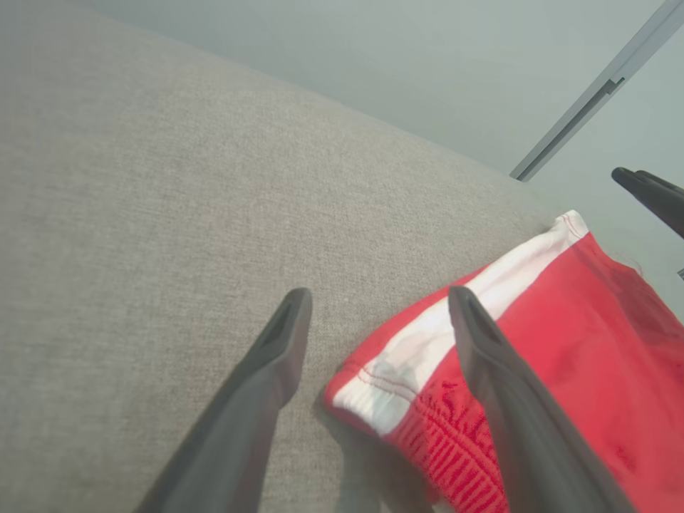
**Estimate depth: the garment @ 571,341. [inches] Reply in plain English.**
The garment @ 571,341 appears at a camera distance of 7.7 in.

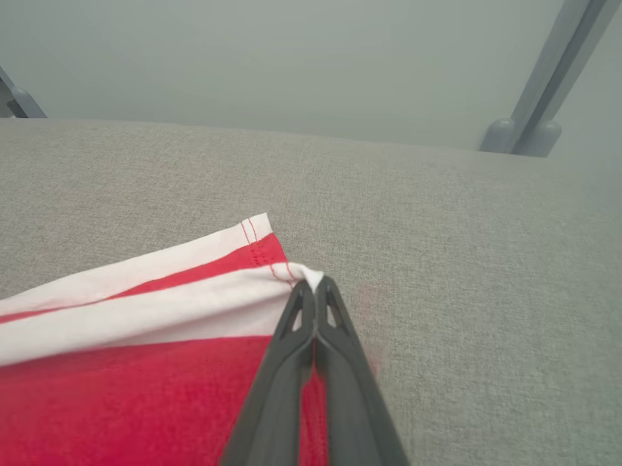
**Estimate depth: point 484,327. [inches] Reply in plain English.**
Point 484,327 appears at a camera distance of 6.3 in.

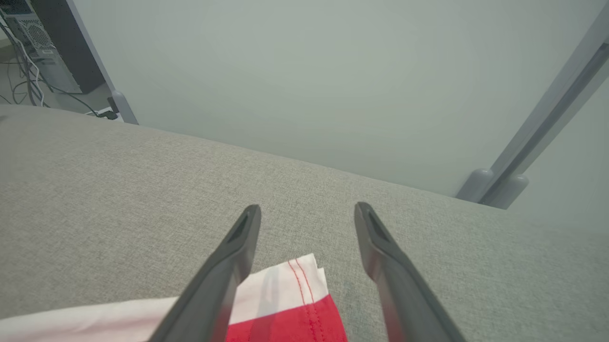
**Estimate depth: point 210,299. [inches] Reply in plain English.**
Point 210,299 appears at a camera distance of 2.5 in.

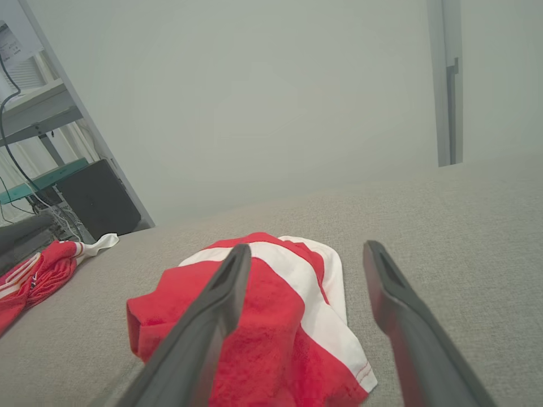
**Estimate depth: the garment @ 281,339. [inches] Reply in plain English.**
The garment @ 281,339 appears at a camera distance of 6.6 in.

